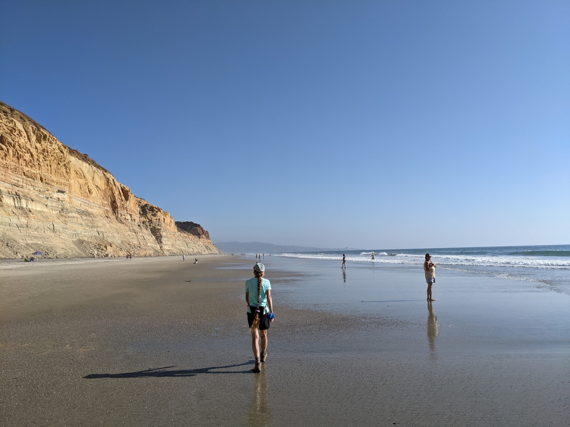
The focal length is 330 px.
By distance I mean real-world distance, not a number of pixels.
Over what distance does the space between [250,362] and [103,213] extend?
181 feet

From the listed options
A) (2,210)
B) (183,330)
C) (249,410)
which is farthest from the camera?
(2,210)

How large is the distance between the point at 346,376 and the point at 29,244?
122 ft

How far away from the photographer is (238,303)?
35.1 ft

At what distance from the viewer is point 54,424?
10.5 feet

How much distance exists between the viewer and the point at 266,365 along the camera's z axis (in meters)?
4.88

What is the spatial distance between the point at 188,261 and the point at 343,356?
46.5 m

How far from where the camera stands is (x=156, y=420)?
3.29 meters

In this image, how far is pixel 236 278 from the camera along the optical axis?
792 inches

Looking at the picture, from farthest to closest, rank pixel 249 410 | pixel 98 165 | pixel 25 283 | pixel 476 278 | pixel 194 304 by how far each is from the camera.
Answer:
1. pixel 98 165
2. pixel 476 278
3. pixel 25 283
4. pixel 194 304
5. pixel 249 410

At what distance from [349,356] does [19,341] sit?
6.01 meters

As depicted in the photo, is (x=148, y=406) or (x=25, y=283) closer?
(x=148, y=406)

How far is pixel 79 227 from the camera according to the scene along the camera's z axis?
1668 inches

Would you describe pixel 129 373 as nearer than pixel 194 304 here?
Yes

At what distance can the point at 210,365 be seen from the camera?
4871mm

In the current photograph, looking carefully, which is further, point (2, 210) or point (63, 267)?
point (2, 210)

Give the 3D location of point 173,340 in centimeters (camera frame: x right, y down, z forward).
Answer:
(-214, 243, 630)

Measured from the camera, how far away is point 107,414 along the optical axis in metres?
3.41

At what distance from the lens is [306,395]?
12.5 feet

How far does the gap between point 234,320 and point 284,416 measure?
16.2ft

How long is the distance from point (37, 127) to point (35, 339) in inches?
1676

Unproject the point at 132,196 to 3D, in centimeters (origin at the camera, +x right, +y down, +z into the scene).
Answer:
(-3038, -334, 6575)

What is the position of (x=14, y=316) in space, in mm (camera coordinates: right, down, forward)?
(-6736, 2567, 8195)
